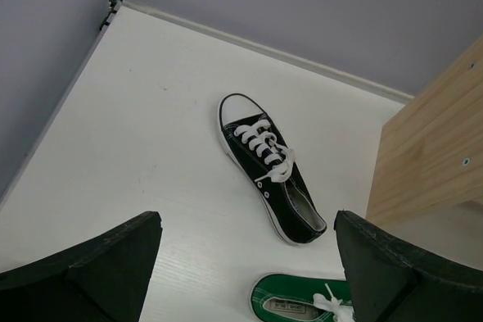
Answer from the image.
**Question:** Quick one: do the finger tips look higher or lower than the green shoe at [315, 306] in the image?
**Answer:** higher

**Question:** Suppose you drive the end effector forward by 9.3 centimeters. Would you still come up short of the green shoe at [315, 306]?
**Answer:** no

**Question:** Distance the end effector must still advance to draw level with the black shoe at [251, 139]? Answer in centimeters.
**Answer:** 24.4 centimeters

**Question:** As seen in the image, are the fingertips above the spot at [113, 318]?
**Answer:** yes

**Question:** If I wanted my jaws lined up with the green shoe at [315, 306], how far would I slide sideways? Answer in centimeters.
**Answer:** 7.0 centimeters to the right

